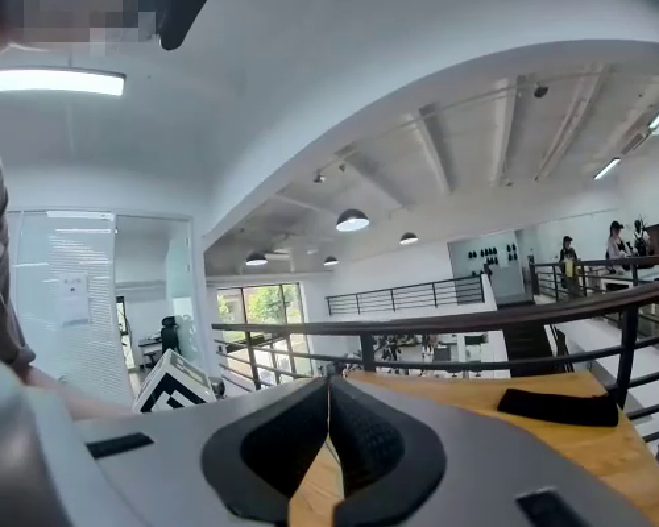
> Work out how far the spot at (174, 177) is from the camera's viewpoint. Give it in m. Reply in plain English.
Close to 2.08 m.
> In this picture, how far from the camera is the spot at (448, 328)? Give it in m. Reply in plain English.
I'd estimate 0.73 m.
> What's the distance to the spot at (227, 124) from the camera position? Give it in m. Reply in plain English.
Depth: 2.15 m.
> How far is the spot at (345, 166) from the spot at (301, 145)? Give it in m. Reply in plain English.
Best guess: 2.80 m.
> Give the depth of the spot at (183, 185) relative to the camera. Give it in m. Reply in plain English.
Estimated at 2.15 m.
> How much farther from the viewer is the spot at (429, 162) than the spot at (301, 145)? Give it in m. Reply in plain English.
About 2.77 m.
> Looking at this photo, what's the depth of the spot at (345, 166)? Give it in m. Reply in plain English.
About 3.74 m from the camera.
